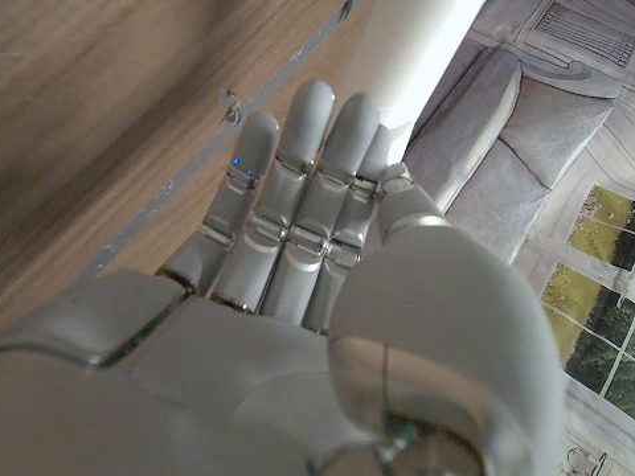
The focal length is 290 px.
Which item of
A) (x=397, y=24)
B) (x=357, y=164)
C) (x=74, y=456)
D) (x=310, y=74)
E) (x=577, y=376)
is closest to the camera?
(x=74, y=456)

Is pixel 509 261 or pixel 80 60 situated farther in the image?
pixel 509 261

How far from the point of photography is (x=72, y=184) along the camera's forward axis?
0.17 m

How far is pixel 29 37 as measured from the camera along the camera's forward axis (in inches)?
4.84

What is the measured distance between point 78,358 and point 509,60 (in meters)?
0.80

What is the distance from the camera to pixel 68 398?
47 mm

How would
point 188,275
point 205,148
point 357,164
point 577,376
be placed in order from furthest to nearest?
point 577,376
point 205,148
point 357,164
point 188,275

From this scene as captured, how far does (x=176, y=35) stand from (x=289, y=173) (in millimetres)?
127

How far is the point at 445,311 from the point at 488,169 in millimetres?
592

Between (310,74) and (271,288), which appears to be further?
(310,74)

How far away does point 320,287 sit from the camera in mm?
116

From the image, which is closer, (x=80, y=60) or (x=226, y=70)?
(x=80, y=60)

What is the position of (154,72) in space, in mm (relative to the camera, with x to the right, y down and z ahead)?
(-97, -91, 177)

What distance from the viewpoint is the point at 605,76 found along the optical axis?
0.58 m

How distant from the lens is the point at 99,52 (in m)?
0.15

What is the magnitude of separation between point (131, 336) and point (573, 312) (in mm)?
637

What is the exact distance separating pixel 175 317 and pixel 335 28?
0.34 metres

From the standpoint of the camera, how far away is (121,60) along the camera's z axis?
0.517 feet

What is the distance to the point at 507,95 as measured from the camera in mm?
574

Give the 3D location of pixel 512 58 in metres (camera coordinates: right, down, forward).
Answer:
(0.398, -0.337, 0.618)

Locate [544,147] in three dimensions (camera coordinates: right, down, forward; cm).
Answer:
(42.2, -15.5, 56.0)

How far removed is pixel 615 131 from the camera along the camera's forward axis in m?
0.56

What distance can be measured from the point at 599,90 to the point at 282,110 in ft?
2.07
